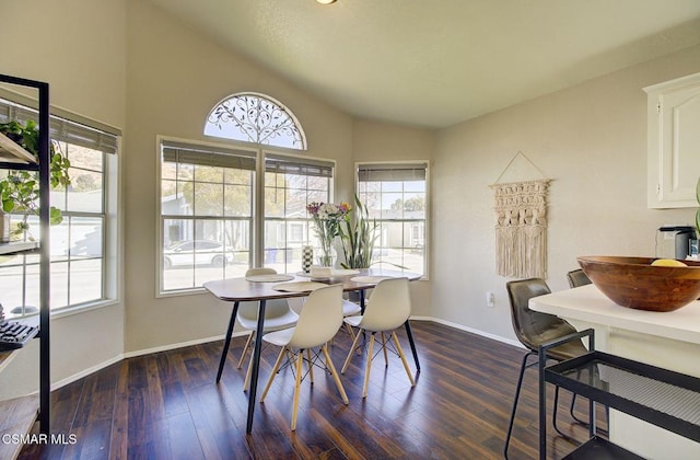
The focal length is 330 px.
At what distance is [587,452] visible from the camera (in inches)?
37.7

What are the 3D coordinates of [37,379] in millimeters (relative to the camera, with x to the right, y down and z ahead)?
(-2183, 1044, 2322)

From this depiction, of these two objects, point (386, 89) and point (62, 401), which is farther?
point (386, 89)

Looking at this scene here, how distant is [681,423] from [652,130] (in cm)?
244

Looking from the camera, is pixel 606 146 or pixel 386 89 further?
pixel 386 89

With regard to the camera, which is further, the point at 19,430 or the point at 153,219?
the point at 153,219

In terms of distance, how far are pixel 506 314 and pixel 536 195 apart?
4.12 feet

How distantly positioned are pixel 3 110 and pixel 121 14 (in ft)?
4.63

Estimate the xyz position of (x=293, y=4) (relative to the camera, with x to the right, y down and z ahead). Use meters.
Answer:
(-0.44, -1.75, 2.59)

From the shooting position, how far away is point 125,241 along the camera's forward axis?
2.99 meters

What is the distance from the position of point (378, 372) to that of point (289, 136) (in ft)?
9.13

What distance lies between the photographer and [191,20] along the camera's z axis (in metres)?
3.19

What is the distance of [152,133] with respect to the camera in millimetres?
3115

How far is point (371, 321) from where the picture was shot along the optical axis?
2.43 meters

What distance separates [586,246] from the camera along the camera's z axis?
2891mm

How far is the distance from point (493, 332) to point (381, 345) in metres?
1.25

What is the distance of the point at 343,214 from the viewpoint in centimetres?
292

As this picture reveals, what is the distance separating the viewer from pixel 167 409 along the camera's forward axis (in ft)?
7.16

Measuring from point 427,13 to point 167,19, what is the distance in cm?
250

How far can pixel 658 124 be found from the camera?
7.51ft

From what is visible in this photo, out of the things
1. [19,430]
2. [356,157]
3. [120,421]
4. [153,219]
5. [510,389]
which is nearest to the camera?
[19,430]

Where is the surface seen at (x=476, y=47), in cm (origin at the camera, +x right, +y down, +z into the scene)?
(97, -140, 255)

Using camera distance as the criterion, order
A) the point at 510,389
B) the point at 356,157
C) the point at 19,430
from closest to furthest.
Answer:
the point at 19,430 < the point at 510,389 < the point at 356,157
